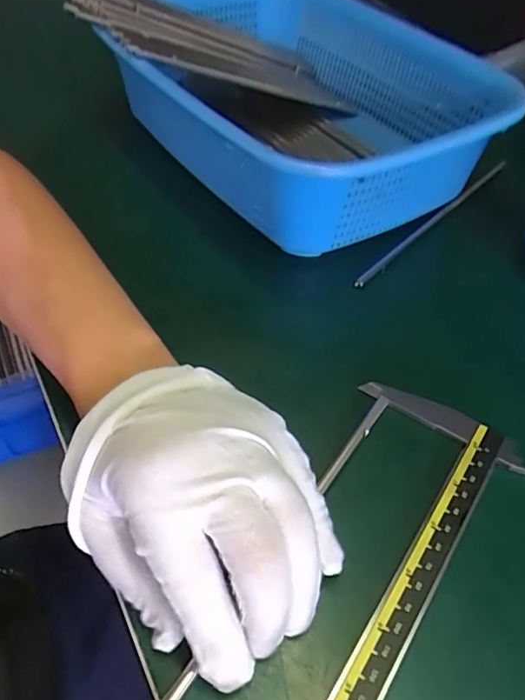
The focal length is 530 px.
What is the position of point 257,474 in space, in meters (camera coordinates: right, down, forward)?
(-0.002, 0.044, 0.185)

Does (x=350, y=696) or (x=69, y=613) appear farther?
(x=69, y=613)

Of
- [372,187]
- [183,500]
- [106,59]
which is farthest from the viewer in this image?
[106,59]

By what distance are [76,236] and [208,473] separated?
6.53 inches

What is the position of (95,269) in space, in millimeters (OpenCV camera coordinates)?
(-85, -40, 270)

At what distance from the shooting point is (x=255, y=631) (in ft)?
0.588

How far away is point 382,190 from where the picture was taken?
1.051 feet

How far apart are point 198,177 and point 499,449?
0.259 m

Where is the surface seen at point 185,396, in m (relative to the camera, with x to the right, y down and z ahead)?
(-0.031, 0.019, 0.210)

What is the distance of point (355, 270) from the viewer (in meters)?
0.334

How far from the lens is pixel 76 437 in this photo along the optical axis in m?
0.212

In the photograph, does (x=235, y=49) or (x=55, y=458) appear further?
(x=55, y=458)

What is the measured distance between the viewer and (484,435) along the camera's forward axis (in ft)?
0.867

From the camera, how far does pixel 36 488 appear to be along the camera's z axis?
100.5 centimetres

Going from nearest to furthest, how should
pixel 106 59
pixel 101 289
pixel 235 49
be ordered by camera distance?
1. pixel 101 289
2. pixel 235 49
3. pixel 106 59

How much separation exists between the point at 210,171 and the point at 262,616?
268mm

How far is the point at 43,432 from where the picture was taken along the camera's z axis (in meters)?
0.978

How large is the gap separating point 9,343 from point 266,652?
947 millimetres

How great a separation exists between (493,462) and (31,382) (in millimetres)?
832

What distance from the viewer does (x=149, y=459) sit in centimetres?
18.1

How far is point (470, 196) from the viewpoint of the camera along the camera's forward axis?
417 mm

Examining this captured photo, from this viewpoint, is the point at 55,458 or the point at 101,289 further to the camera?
the point at 55,458

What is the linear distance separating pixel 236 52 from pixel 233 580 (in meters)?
0.369
